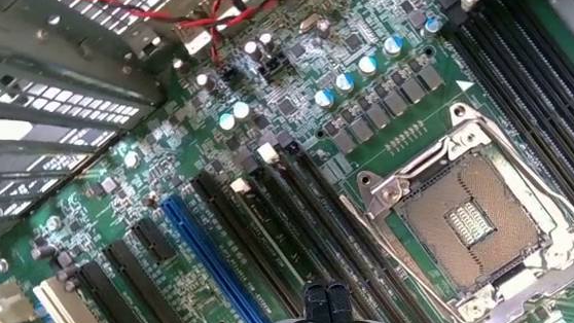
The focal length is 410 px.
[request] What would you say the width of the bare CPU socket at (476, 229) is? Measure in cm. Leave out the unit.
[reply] 4.8
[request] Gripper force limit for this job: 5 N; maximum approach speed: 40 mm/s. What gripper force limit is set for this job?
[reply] The gripper force limit is 5 N.
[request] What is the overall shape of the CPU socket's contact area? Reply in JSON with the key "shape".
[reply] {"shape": "square"}
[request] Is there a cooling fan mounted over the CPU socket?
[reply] No, the CPU socket is uncovered with no fan on it.
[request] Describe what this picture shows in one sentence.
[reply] A green computer motherboard is seen from above at an angle, with an open CPU socket on the right, rows of long slots, and metal casing with vent holes on the left.
